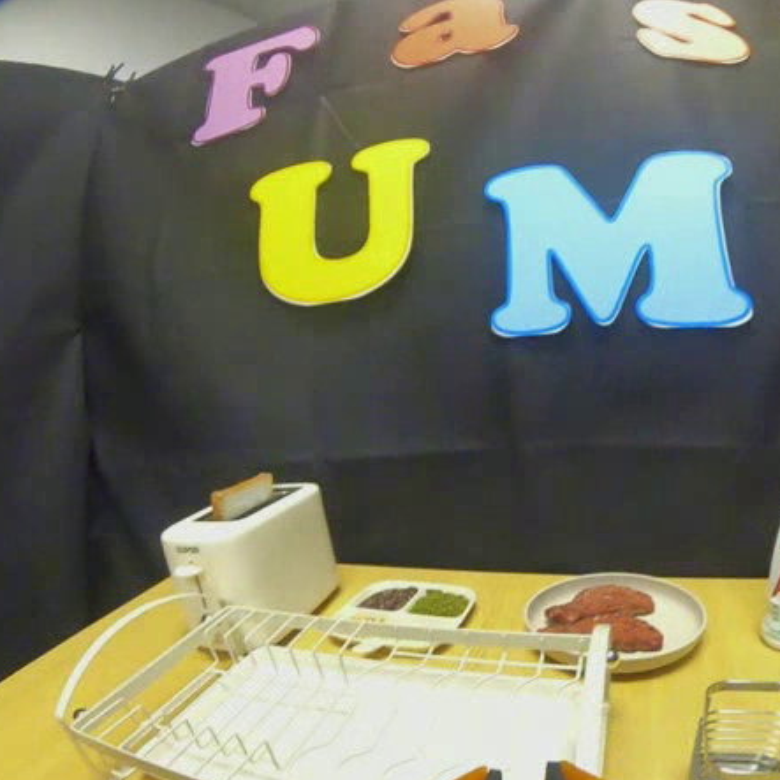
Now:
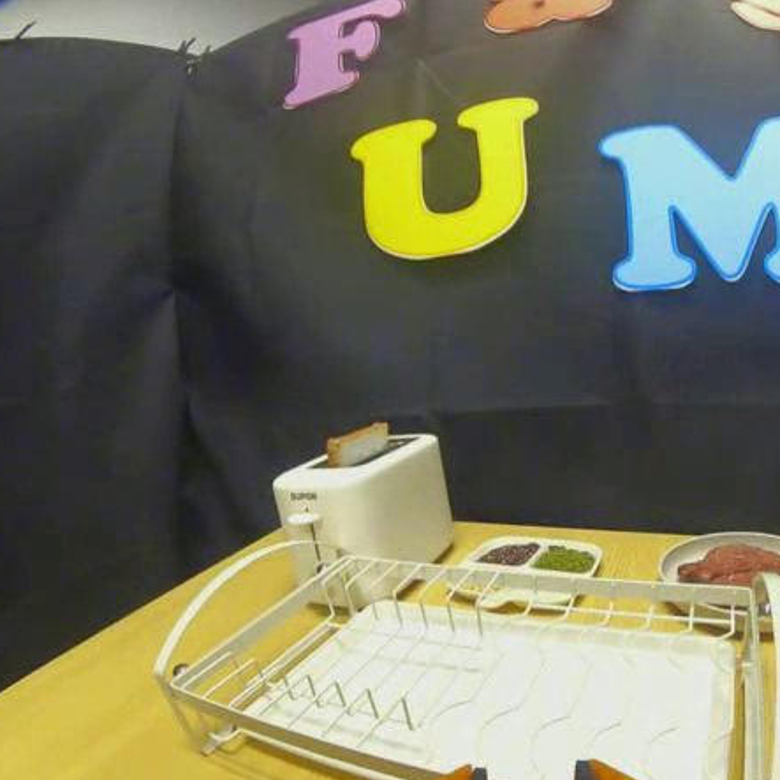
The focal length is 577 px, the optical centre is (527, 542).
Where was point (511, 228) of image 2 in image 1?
[396, 274]
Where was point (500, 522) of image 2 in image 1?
[385, 564]
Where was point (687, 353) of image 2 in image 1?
[558, 397]
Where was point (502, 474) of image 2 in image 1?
[384, 518]
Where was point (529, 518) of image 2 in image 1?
[411, 560]
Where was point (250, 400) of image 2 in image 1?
[153, 441]
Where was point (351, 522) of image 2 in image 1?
[232, 573]
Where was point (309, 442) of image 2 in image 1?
[200, 491]
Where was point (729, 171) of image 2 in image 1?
[608, 212]
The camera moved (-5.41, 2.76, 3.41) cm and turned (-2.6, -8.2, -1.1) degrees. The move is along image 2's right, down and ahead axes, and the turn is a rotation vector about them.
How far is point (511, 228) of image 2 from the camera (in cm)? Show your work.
In image 1: (396, 274)
Lens distortion: too large to triangulate
Depth ≈ 67.7 cm
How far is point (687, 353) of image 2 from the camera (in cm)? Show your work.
In image 1: (558, 397)
Lens distortion: too large to triangulate
Depth ≈ 68.1 cm
